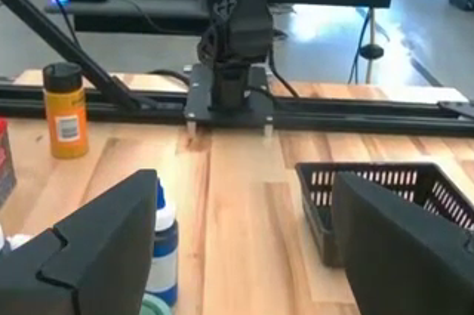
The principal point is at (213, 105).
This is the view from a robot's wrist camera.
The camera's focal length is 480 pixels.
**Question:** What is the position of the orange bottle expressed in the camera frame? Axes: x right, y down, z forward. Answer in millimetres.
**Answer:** (-170, 13, 573)

